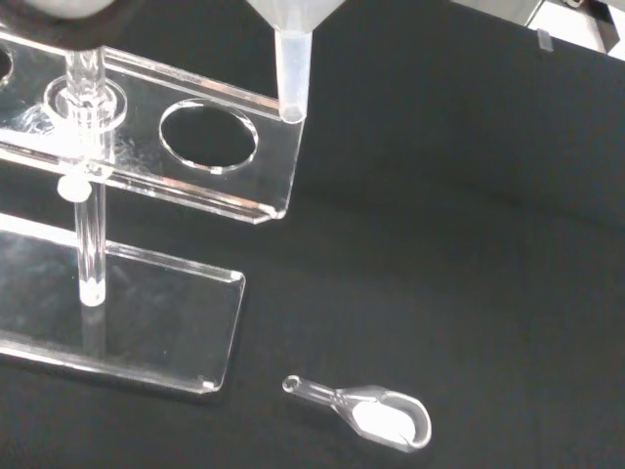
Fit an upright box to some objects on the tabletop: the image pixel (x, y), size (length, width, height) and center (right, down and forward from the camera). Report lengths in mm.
clear glass scoop: [398, 421], [105, 32, 17], [31, 122, 416] mm

